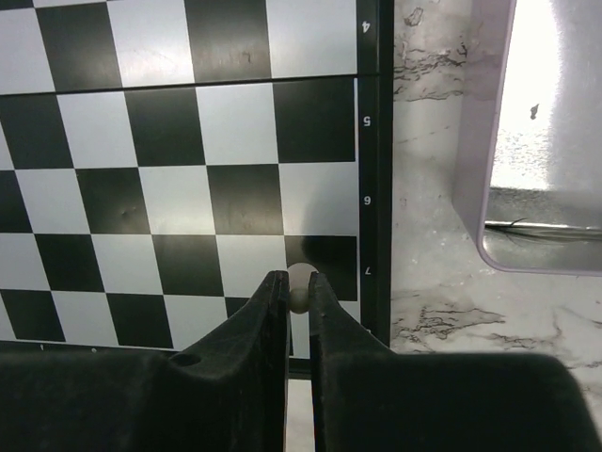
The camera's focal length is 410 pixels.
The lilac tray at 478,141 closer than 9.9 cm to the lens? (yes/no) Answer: No
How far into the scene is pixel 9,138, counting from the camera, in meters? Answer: 0.188
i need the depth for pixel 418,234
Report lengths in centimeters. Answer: 18.5
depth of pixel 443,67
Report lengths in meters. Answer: 0.160
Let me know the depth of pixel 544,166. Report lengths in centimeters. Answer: 16.3
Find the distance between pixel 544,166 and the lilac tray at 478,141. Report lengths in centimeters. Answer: 5.0
